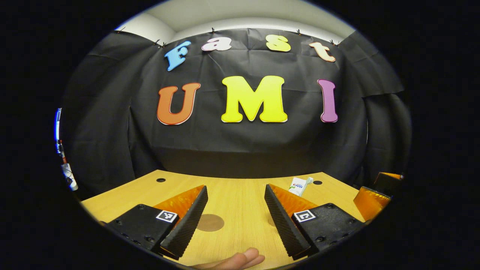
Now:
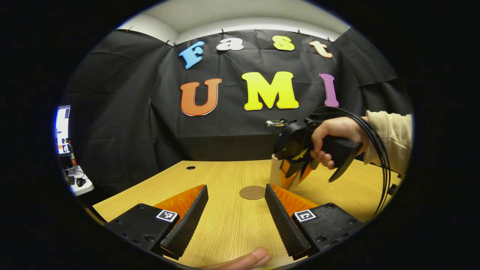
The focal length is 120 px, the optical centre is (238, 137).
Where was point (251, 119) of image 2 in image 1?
[228, 133]
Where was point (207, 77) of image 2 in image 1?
[186, 81]
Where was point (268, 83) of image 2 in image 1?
[252, 90]
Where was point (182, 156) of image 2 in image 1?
[157, 165]
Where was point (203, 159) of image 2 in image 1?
[176, 171]
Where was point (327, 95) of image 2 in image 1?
[325, 107]
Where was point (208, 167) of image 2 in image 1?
[179, 181]
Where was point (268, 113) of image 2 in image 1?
[249, 127]
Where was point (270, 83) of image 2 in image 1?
[254, 90]
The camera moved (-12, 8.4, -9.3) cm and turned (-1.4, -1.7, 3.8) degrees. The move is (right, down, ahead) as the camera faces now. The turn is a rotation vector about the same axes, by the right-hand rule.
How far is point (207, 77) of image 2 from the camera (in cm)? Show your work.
Match in image 1: (186, 81)
Lens distortion: too large to triangulate
Depth by eye ≈ 73.5 cm
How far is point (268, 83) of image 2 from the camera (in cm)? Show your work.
Match in image 1: (252, 90)
Lens distortion: too large to triangulate
Depth by eye ≈ 69.6 cm
